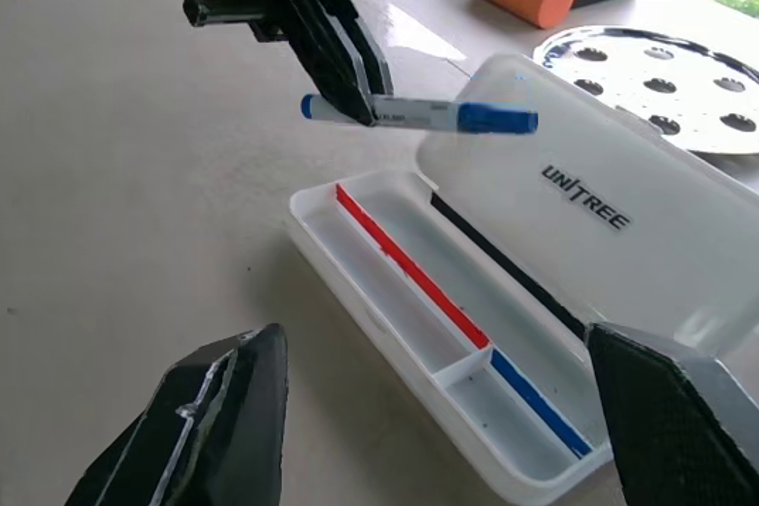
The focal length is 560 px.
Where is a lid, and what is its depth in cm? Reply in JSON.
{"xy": [642, 240], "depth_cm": 24.9}
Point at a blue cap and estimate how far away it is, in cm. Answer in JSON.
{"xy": [479, 119], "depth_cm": 25.6}
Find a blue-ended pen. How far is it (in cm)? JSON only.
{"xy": [418, 114], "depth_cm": 25.4}
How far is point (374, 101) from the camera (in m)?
0.25
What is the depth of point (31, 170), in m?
0.34
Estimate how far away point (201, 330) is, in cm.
26.1
